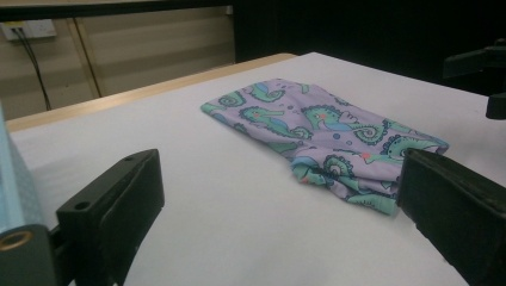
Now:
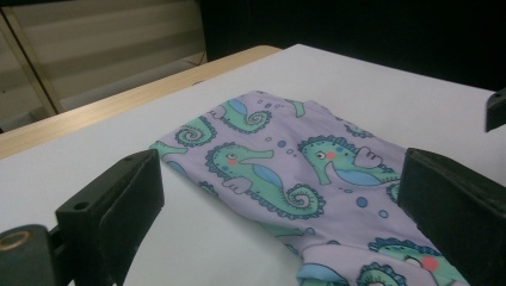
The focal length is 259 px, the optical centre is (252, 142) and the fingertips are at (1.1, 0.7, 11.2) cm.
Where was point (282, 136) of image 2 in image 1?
[291, 103]
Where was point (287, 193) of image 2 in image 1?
[290, 130]
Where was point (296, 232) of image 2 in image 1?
[292, 147]
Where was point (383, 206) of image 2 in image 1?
[350, 139]
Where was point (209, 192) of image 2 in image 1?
[240, 129]
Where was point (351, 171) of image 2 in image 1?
[334, 124]
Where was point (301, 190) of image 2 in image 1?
[299, 129]
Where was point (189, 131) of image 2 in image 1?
[228, 99]
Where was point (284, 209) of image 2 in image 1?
[287, 134]
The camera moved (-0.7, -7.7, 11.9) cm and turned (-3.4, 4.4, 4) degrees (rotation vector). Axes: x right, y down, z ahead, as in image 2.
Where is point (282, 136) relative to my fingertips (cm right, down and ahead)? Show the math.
Same point in image 1: (291, 103)
Lens distortion: small
Corrected for the turn = (291, 103) rotated by (3.4, -4.4, -4) degrees = (268, 86)
Disparity in y = 86 - 136 = -50 px
Pixels from centre = 86 - 142 = -56 px
Depth = (focal length · move down - pixels from centre · move ahead) / disparity = (259 · (-7.7) - (-56) · 11.9) / (-50) = (-1994.3 - (-666.4)) / (-50) = -1327.9 / (-50) = 26.6 cm
Right of the camera = (x - centre x) · depth / focal length = (282 - 252) · 26.6 / 259 = 3.1 cm
Down from the camera = (y - centre y) · depth / focal length = (136 - 142) · 26.6 / 259 = -0.6 cm
Offset = (right, down, depth) - fingertips = (3.1, -0.6, 26.6) - (1.1, 0.7, 11.2) = (2.0, -1.3, 15.4) cm
Between the fingers? no
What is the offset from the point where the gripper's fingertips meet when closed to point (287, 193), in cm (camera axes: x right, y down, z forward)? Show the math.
Same point in image 1: (290, 130)
Lens distortion: small
Corrected for the turn = (290, 130) rotated by (3.4, -4.4, -4) degrees = (269, 113)
Disparity in y = 113 - 193 = -80 px
Pixels from centre = 113 - 142 = -29 px
Depth = (focal length · move down - pixels from centre · move ahead) / disparity = (259 · (-7.7) - (-29) · 11.9) / (-80) = (-1994.3 - (-345.1)) / (-80) = -1649.2 / (-80) = 20.6 cm
Right of the camera = (x - centre x) · depth / focal length = (287 - 252) · 20.6 / 259 = 2.8 cm
Down from the camera = (y - centre y) · depth / focal length = (193 - 142) · 20.6 / 259 = 4.1 cm
Offset = (right, down, depth) - fingertips = (2.8, 4.1, 20.6) - (1.1, 0.7, 11.2) = (1.7, 3.4, 9.4) cm
Between the fingers? no
